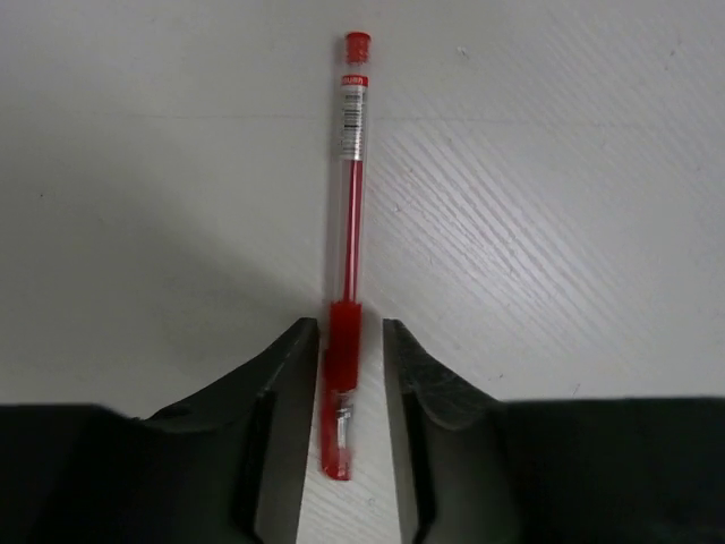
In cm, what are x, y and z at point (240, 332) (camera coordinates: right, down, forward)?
(-4.2, 1.8, 14.9)

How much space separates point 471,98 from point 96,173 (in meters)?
0.12

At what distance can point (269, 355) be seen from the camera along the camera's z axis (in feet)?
0.35

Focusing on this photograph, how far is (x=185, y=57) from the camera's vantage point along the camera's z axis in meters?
0.13

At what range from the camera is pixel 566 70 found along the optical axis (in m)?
0.15

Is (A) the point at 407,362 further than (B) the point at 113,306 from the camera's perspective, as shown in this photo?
No

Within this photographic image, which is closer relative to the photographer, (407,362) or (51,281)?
(407,362)

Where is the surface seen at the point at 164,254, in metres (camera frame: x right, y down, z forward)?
(-0.064, -0.008, 0.140)

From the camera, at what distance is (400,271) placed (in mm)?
156

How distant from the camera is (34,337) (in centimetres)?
13.7

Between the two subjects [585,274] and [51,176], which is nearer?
[51,176]

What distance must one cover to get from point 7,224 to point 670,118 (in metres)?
0.23

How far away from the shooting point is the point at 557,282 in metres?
0.17

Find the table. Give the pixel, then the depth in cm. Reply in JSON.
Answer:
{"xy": [566, 170], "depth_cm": 16.1}

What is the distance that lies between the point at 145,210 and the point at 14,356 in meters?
0.06

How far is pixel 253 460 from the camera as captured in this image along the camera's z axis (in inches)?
2.63

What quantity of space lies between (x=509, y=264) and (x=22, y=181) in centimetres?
15.9

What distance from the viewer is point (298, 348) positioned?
113 mm

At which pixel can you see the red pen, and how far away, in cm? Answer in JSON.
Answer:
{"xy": [352, 204], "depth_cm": 14.7}
